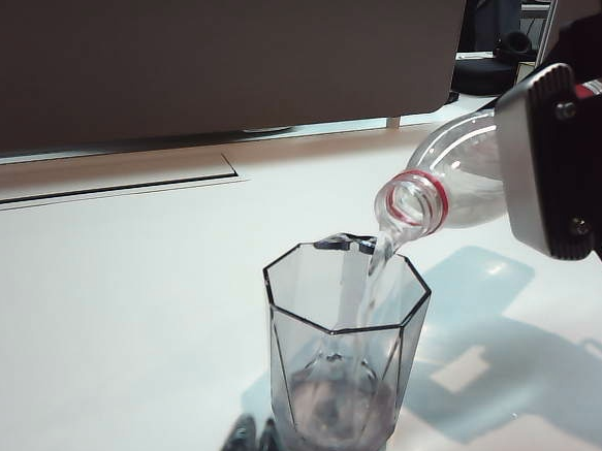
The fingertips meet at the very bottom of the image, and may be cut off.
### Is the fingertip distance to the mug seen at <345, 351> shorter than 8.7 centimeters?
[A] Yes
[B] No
B

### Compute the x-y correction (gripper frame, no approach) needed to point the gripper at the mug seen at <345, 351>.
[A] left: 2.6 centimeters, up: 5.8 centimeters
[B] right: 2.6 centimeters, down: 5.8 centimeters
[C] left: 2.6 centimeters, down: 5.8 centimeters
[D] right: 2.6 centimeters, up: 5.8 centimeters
B

